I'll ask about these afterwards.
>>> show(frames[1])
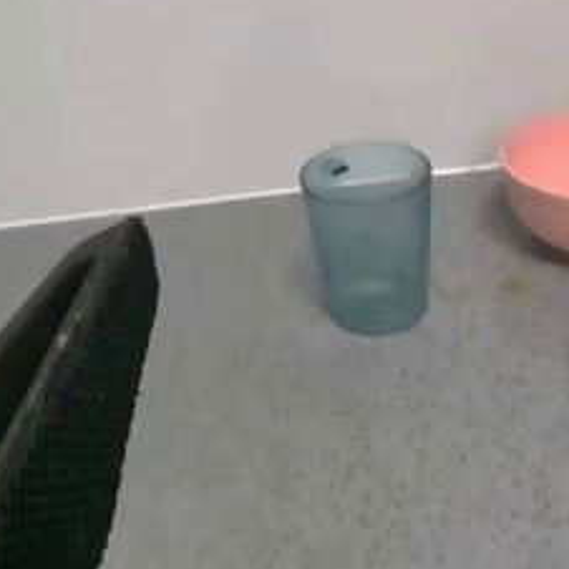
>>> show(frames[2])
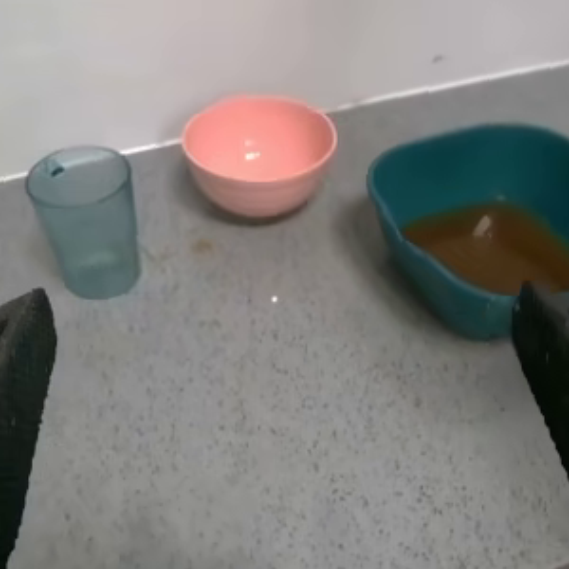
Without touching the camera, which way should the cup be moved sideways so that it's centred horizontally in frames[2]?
right
